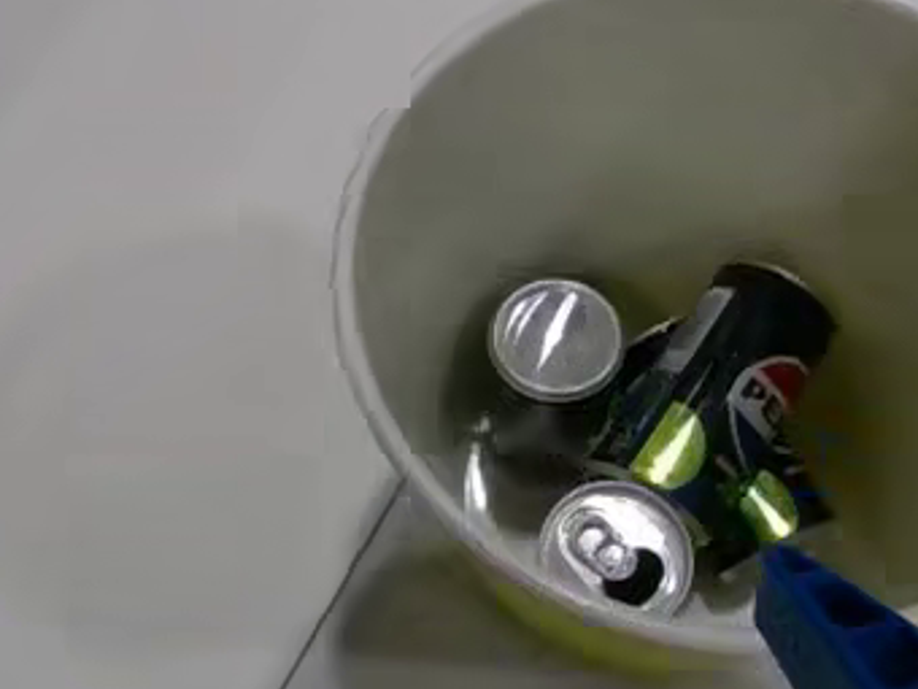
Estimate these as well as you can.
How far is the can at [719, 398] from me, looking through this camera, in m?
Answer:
0.401m.
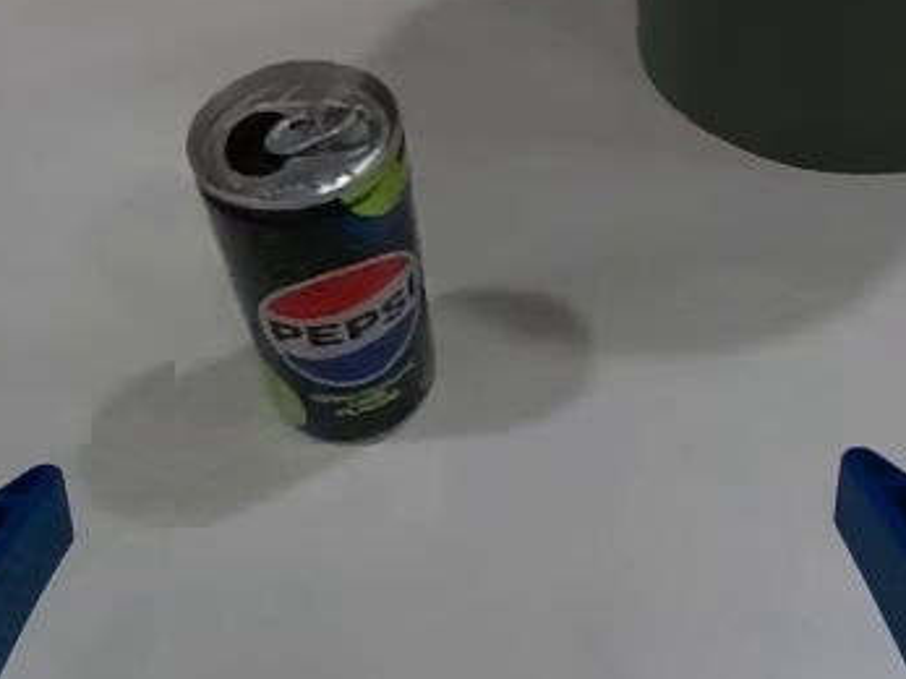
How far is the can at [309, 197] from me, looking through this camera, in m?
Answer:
0.234m.
